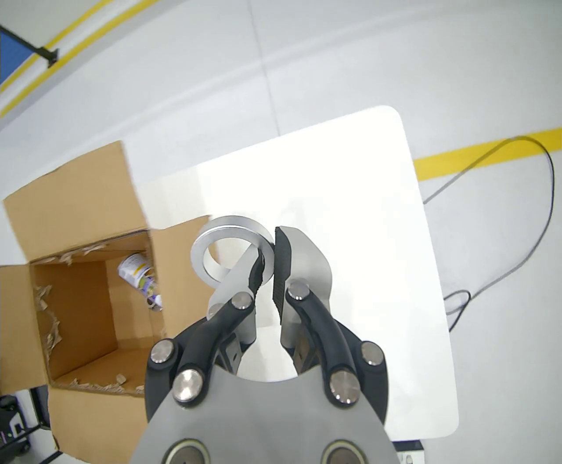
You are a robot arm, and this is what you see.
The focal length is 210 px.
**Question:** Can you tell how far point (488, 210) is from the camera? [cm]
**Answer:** 79.3

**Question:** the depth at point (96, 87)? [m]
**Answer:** 1.386

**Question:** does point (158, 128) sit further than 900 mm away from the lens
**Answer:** Yes

